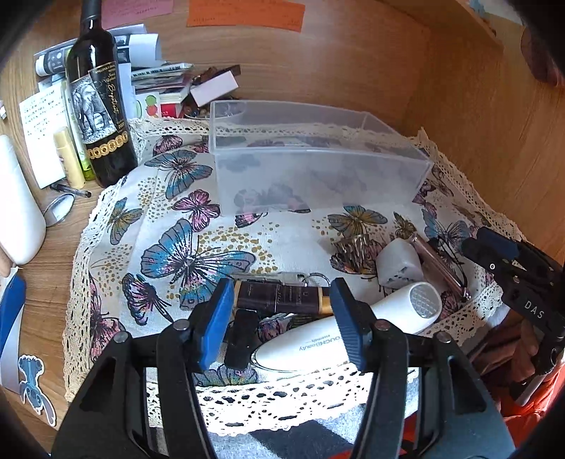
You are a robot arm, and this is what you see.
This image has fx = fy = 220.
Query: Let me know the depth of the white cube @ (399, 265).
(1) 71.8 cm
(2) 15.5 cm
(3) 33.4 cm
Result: (2) 15.5 cm
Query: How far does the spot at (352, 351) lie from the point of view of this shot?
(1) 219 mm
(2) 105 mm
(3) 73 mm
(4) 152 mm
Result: (3) 73 mm
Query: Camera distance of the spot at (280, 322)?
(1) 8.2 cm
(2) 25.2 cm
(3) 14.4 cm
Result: (3) 14.4 cm
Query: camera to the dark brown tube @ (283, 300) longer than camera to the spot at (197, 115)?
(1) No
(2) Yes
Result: (1) No
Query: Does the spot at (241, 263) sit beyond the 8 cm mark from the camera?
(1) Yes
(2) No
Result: (1) Yes
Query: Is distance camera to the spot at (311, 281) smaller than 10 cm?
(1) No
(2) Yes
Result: (1) No
